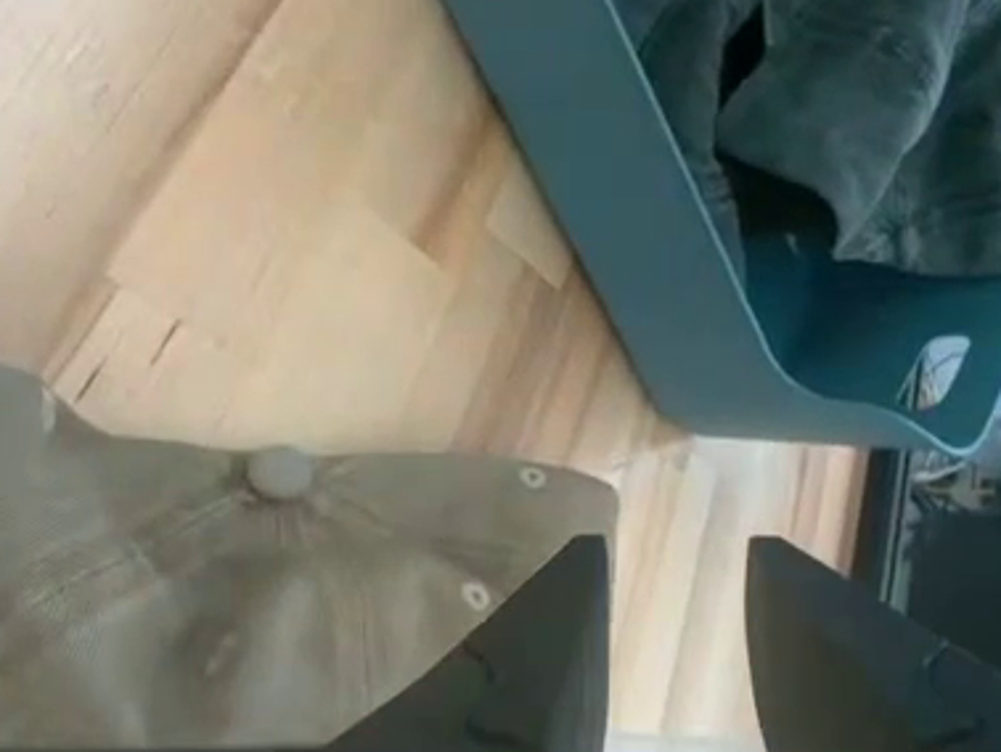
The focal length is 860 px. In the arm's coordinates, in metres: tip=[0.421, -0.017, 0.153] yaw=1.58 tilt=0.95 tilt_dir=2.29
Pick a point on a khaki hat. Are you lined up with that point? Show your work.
Khaki hat: at (218, 605)
Where the gripper would land if lowered vertically: (278, 580)
Error right in the picture ≈ -0.011 m
Error up in the picture ≈ -0.005 m
Picture right, in the arm's axes = (cos(yaw), sin(yaw)) = (cos(1.58), sin(1.58)) = (-0.009, 1.000)
Picture up, in the arm's axes = (-sin(yaw), cos(yaw)) = (-1.000, -0.009)
Move = error right × picture right + error up × picture up = -0.011 × (-0.009, 1.000) + (-0.005) × (-1.000, -0.009) = (0.005, -0.011) m
Target = tip + move = (0.421, -0.017) + (0.005, -0.011) = (0.426, -0.028) m
Distance to move = √(0.005² + (-0.011)²) = 0.012 m
Lined up (within 0.02 m)? 0.012 < 0.02, so yes
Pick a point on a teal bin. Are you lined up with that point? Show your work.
Teal bin: at (666, 289)
Where the gripper would land if lowered vertically: (278, 580)
Error right in the picture ≈ 0.143 m
Error up in the picture ≈ 0.107 m
Picture right, in the arm's axes = (cos(yaw), sin(yaw)) = (cos(1.58), sin(1.58)) = (-0.009, 1.000)
Picture up, in the arm's axes = (-sin(yaw), cos(yaw)) = (-1.000, -0.009)
Move = error right × picture right + error up × picture up = 0.143 × (-0.009, 1.000) + 0.107 × (-1.000, -0.009) = (-0.108, 0.142) m
Target = tip + move = (0.421, -0.017) + (-0.108, 0.142) = (0.313, 0.125) m
Distance to move = √((-0.108)² + 0.142²) = 0.178 m
Lined up (within 0.02 m)? 0.178 ≥ 0.02, so no
